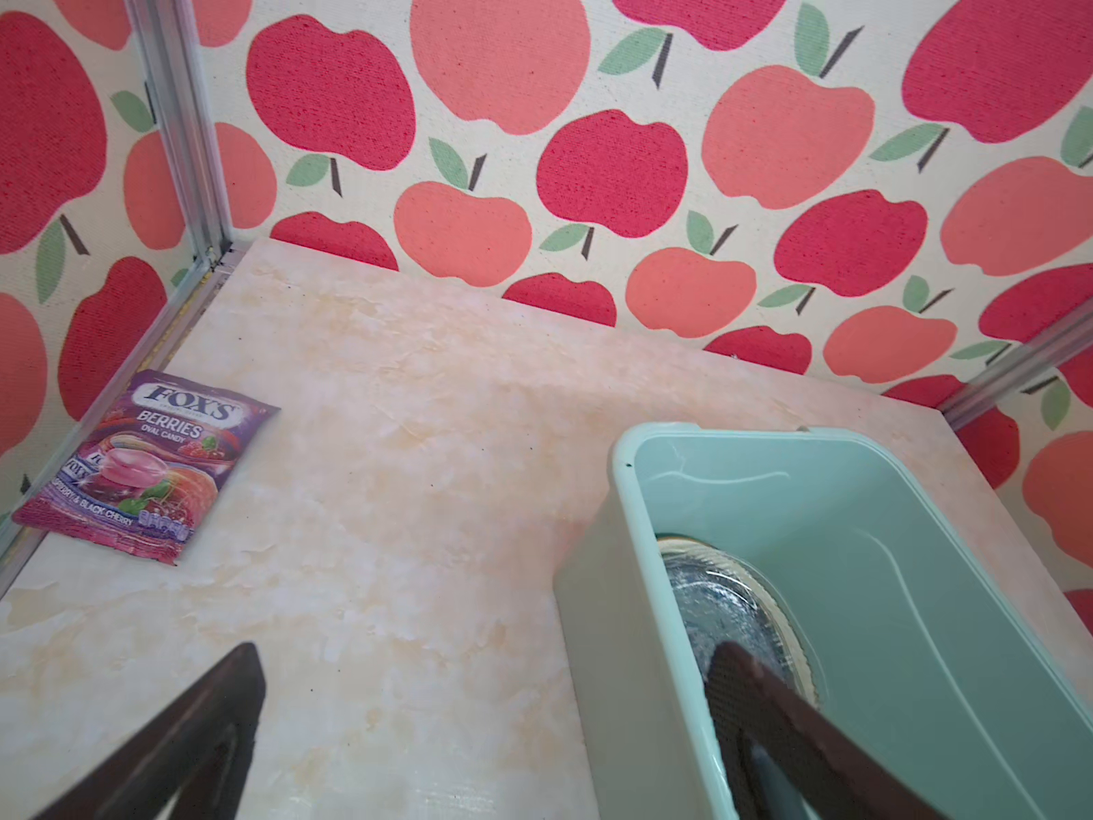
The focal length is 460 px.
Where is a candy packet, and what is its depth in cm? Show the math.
Pixel: (130, 493)
Edge pixels: (94, 429), (209, 508)
Apparent size = sqrt((209 - 94)**2 + (508 - 429)**2) = 140 px
Physical size ~ 11.8 cm
Distance from the camera = focal length * physical size / apparent size = 460 * 11.8 / 140 = 38.8 cm
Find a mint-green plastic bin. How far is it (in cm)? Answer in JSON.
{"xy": [941, 687], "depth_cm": 31.2}
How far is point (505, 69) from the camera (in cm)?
49.5
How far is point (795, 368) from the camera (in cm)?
76.5
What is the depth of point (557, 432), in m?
0.55
